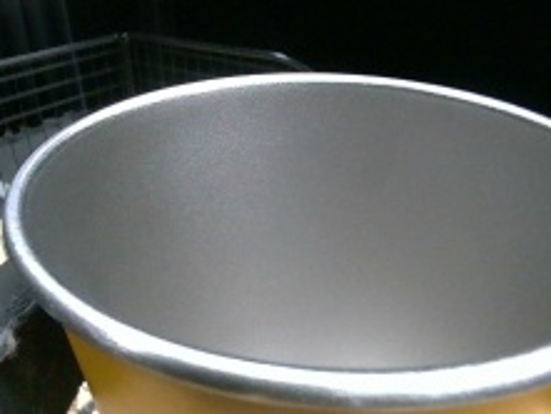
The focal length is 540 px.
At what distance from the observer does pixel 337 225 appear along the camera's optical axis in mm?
102

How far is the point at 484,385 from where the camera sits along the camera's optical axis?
0.041 meters

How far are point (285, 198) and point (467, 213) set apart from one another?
0.104 feet

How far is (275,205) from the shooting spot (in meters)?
0.101

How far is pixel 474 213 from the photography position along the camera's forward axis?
0.291 feet

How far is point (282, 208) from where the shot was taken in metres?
0.101

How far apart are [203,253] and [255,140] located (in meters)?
0.022

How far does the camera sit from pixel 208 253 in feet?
0.319

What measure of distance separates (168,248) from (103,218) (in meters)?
0.015

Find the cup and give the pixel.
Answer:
(330, 345)

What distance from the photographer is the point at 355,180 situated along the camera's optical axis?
0.326 feet

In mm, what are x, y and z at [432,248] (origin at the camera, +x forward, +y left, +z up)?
(95, -27, -7)

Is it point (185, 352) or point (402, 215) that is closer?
point (185, 352)

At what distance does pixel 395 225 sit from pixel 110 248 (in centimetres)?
5.0

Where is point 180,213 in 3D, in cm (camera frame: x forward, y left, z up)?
(9.2, 1.6, -0.1)

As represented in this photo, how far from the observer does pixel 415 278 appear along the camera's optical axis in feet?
0.324

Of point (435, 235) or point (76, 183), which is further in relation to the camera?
point (435, 235)
